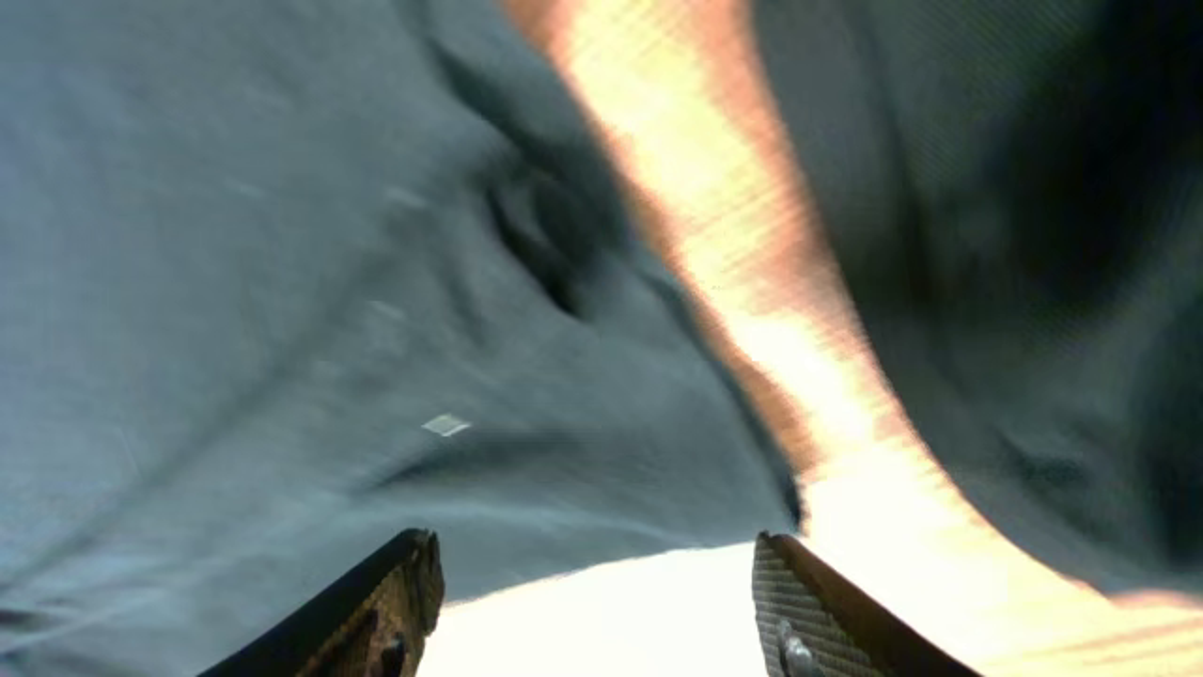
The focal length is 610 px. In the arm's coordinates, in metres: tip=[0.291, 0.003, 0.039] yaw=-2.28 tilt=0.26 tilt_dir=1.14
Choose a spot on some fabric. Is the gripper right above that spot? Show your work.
Fabric: pixel (348, 337)
Spot straight below the gripper: (651, 385)
Offset right in the picture ≈ -0.079 m
Offset up in the picture ≈ 0.001 m
Picture right, in the arm's axes = (cos(yaw), sin(yaw)) = (cos(-2.28), sin(-2.28)) = (-0.651, -0.759)
Picture up, in the arm's axes = (-sin(yaw), cos(yaw)) = (0.759, -0.651)
Move = offset right · picture right + offset up · picture up = -0.079 · (-0.651, -0.759) + 0.001 · (0.759, -0.651) = (0.052, 0.059) m
New position = tip + move = (0.291, 0.003) + (0.052, 0.059) = (0.343, 0.062) m
Distance to move = √(0.052² + 0.059²) = 0.079 m
Lined up (within 0.02 m)? 0.079 ≥ 0.02, so no
